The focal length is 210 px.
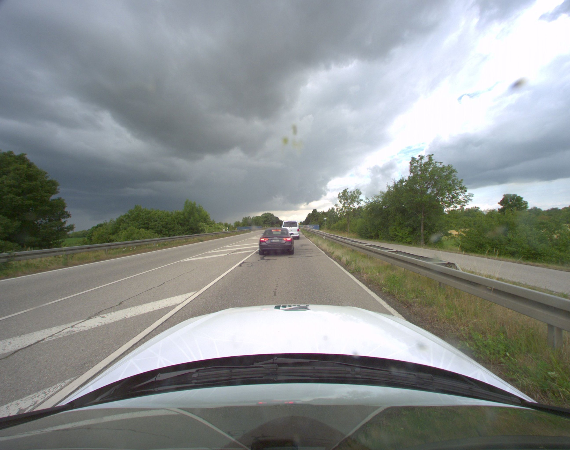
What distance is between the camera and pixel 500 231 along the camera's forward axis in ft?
31.4

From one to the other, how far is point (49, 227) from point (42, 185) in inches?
124

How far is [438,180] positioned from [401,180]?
2.33 m

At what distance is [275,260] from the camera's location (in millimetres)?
9295

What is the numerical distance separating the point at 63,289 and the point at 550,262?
14597mm

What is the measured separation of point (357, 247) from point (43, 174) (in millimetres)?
23723

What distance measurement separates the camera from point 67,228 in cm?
1820

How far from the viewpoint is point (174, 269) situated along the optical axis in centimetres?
764

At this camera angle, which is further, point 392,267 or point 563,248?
point 563,248

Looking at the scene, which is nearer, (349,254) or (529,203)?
(349,254)

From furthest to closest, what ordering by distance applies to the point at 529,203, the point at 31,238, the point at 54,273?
1. the point at 529,203
2. the point at 31,238
3. the point at 54,273

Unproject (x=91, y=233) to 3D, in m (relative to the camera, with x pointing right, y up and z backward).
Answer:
(-40.07, -2.04, -43.35)

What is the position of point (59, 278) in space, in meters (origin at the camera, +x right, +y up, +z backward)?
(-7.19, -1.68, -6.68)

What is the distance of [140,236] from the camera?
16327mm

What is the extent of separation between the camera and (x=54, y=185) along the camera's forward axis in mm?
19016

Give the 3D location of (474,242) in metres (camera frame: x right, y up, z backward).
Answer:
(9.26, -0.92, -10.65)

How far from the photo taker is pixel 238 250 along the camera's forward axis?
13.2 metres

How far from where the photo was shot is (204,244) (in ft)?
63.0

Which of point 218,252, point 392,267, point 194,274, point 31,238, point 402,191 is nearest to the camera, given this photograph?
point 392,267

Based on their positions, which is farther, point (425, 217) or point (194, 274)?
point (425, 217)

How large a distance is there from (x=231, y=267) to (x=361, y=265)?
453 centimetres

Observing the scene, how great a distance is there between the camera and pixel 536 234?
8515 millimetres

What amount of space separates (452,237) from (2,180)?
98.2ft
